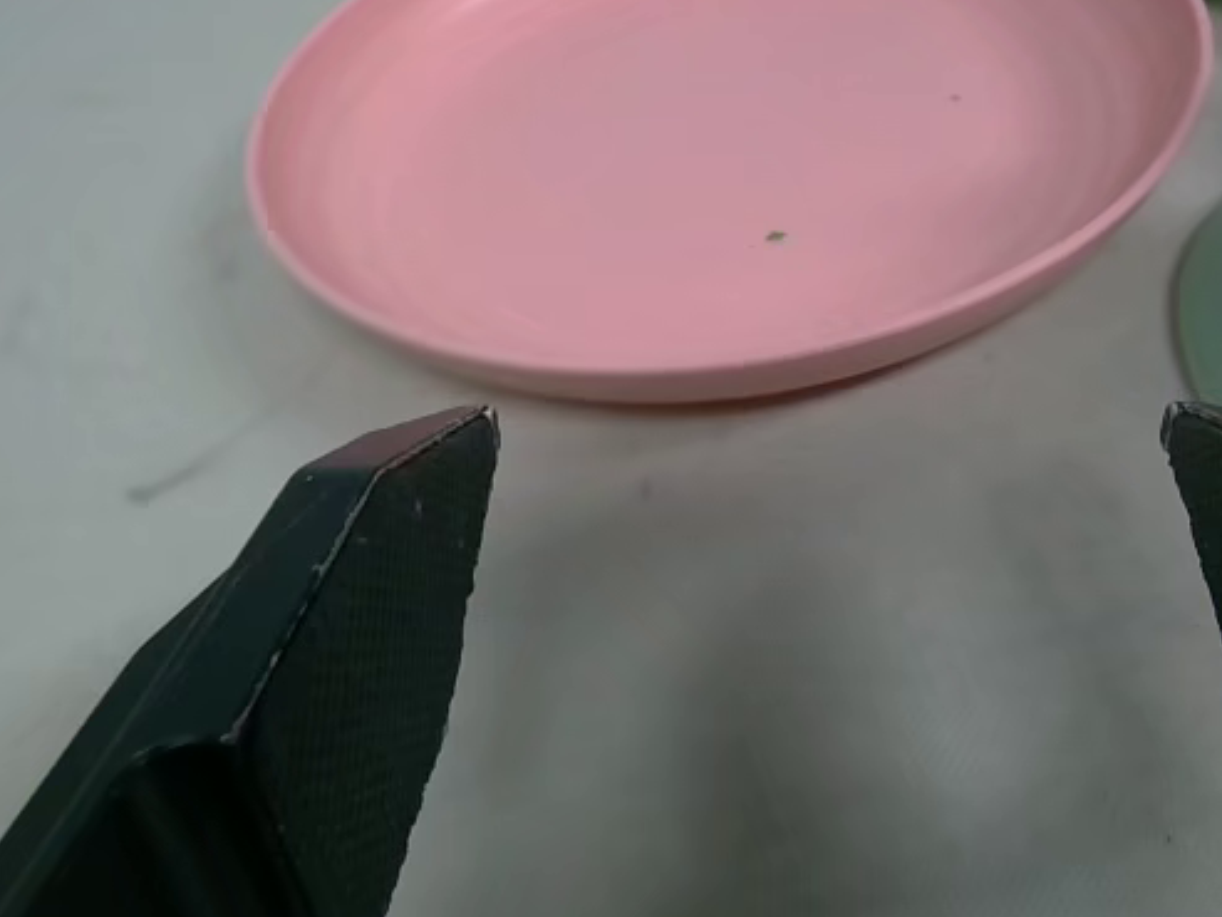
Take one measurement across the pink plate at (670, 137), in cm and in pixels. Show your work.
Actual size ≈ 17.8 cm
Edge pixels: (251, 197), (1208, 60)
Apparent size = √((1208 − 251)² + (197 − 60)²) = 967 px
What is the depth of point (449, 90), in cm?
24.0
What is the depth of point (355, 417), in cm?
18.0
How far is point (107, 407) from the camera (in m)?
0.187
